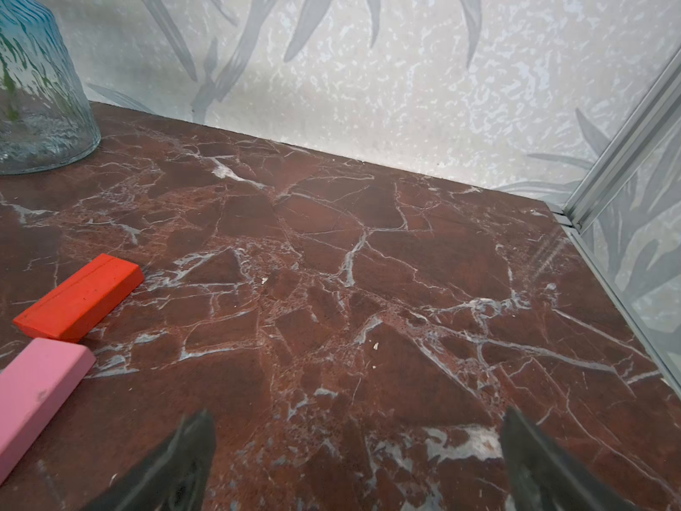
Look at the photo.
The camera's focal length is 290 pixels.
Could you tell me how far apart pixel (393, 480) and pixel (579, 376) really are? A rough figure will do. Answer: 17 cm
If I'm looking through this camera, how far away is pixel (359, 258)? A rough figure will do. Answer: 27 cm
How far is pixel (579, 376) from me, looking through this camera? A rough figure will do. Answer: 22 cm
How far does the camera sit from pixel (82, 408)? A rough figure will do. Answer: 16 cm
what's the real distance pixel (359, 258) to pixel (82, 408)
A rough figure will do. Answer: 21 cm
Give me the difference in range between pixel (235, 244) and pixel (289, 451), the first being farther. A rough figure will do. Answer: 10 cm
